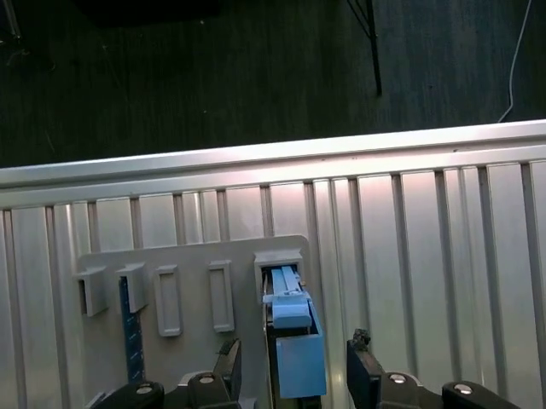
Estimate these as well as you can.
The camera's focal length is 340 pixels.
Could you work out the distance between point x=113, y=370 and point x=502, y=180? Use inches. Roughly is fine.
About 15 inches.
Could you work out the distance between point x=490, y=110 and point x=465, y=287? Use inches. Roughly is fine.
About 43 inches.
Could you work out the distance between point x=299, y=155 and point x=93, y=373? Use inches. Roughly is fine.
About 11 inches.
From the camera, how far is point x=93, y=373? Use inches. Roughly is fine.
About 12 inches.
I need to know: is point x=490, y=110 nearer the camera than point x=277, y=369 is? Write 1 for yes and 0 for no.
0
